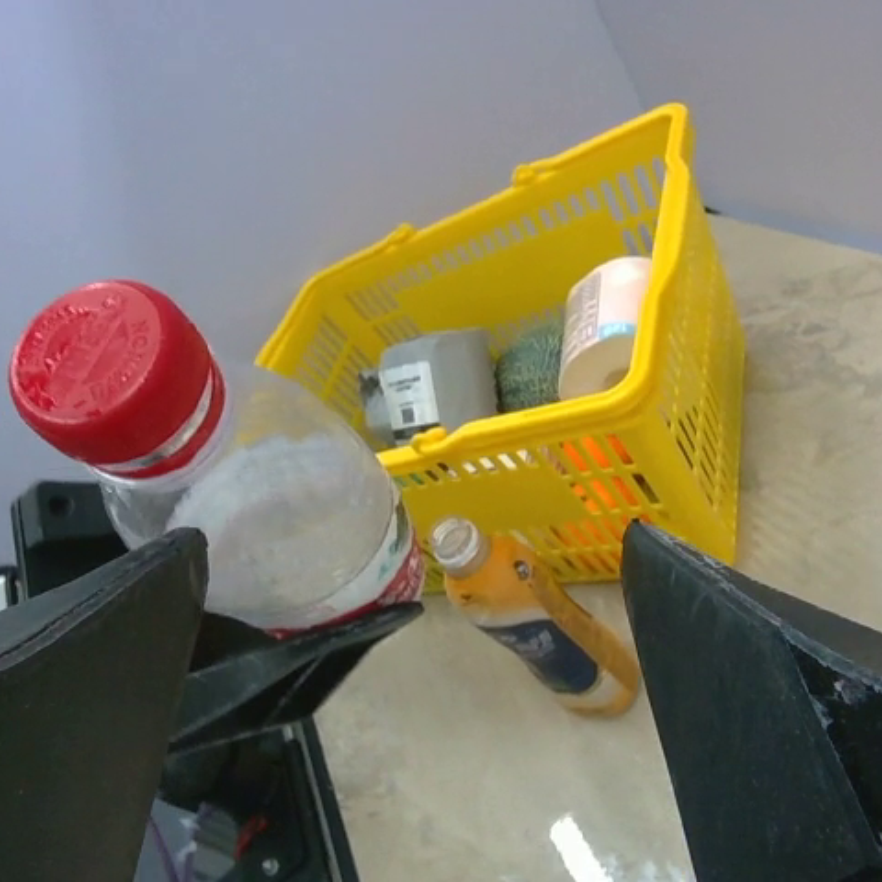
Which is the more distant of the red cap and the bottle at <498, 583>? The bottle
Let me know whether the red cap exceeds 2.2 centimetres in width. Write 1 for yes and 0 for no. 1
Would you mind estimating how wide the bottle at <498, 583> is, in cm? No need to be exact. 5 centimetres
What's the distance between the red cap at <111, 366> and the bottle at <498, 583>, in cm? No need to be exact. 36 centimetres
